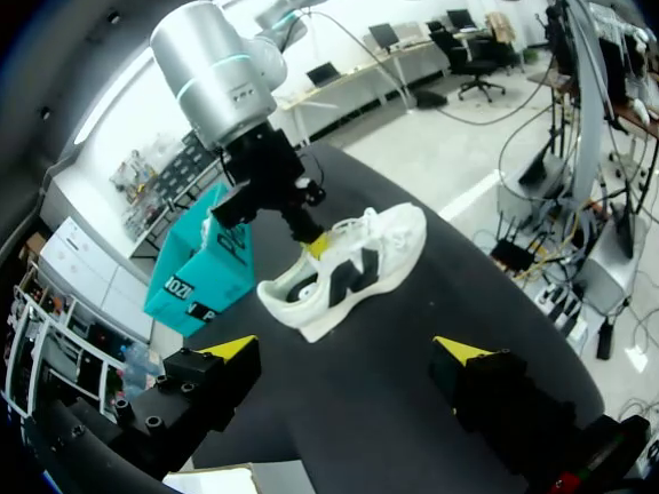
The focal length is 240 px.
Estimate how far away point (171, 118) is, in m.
2.067
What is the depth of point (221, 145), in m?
0.219
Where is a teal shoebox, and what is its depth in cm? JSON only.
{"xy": [201, 276], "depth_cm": 45.0}
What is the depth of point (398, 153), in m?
2.098
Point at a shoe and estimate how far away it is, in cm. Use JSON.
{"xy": [374, 251], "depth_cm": 34.4}
